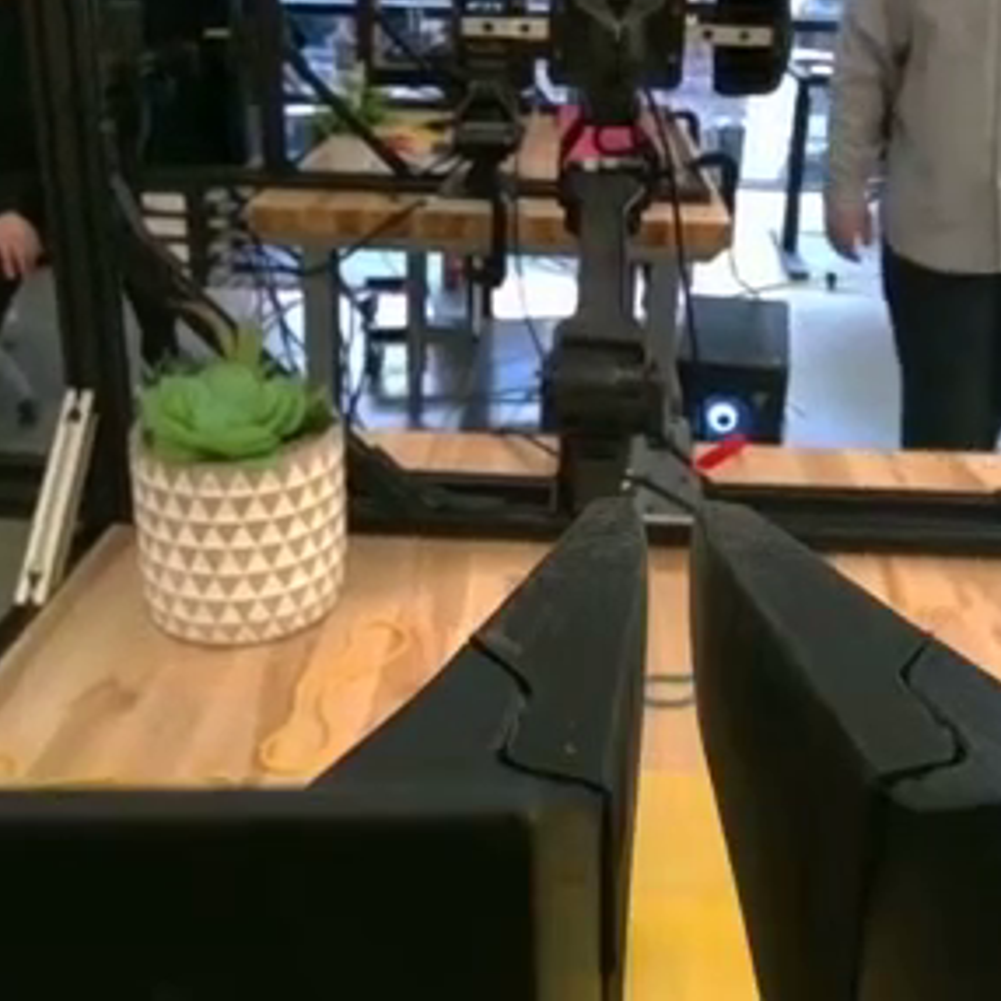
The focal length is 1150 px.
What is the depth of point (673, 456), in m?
0.867
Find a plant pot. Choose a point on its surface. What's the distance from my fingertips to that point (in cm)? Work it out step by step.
Where the fingertips would meet: pixel (691, 564), depth ~ 10.9 cm
Plant pot: pixel (239, 523), depth ~ 67.8 cm
Forward = object depth - fingertip depth = 67.8 - 10.9 = 56.9 cm
Right of the fingertips ~ -21.3 cm
Down from the fingertips ~ 7.2 cm
Total distance = sqrt(forward**2 + right**2 + down**2) = sqrt(56.9**2 + (-21.3)**2 + 7.2**2) = 61.2 cm
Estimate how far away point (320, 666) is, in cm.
69.0
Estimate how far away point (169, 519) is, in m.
0.681
